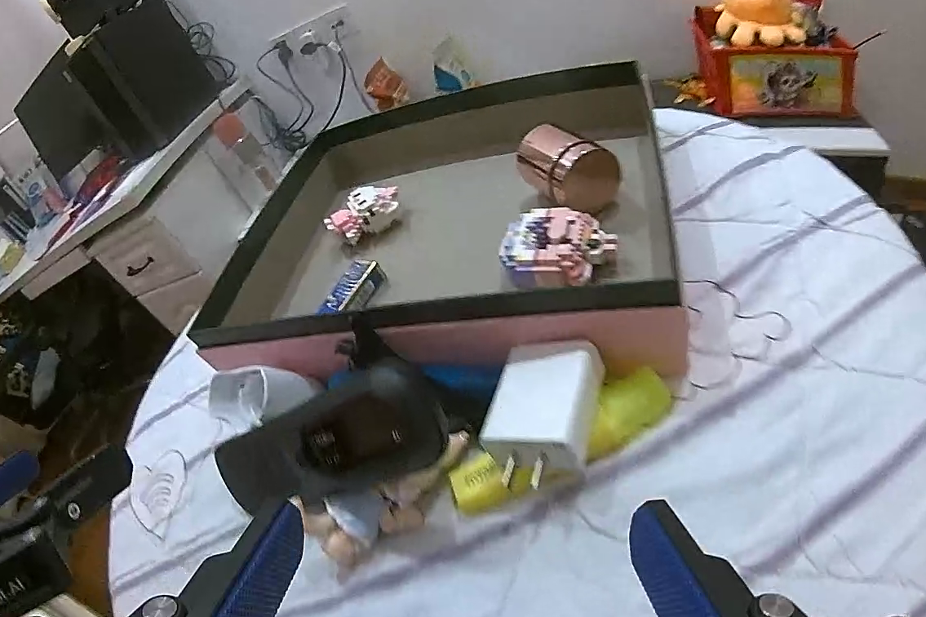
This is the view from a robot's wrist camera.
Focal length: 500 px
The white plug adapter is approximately 42 millimeters in width.
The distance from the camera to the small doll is 210 millimeters.
